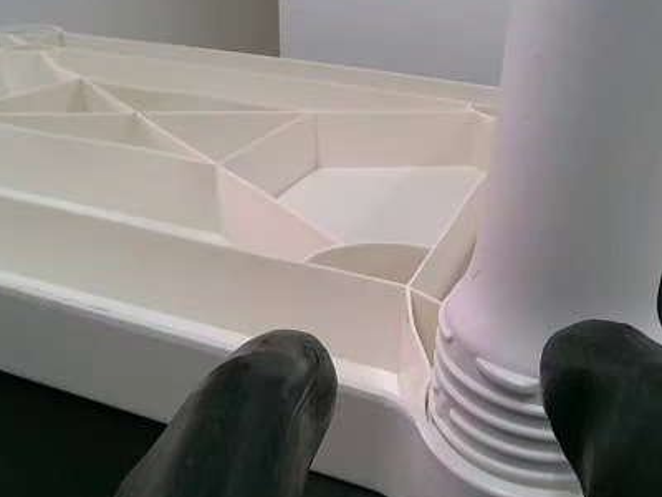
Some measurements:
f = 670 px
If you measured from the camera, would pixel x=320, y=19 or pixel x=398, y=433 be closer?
Pixel x=398, y=433

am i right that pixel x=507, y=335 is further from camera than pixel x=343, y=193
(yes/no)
No

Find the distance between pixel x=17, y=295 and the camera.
17.1 centimeters

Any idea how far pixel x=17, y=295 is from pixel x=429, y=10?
43.7 centimeters

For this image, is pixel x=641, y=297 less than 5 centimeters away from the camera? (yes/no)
No

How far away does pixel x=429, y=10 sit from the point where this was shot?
52.8 centimeters

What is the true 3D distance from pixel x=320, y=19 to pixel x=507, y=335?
51.3 centimeters

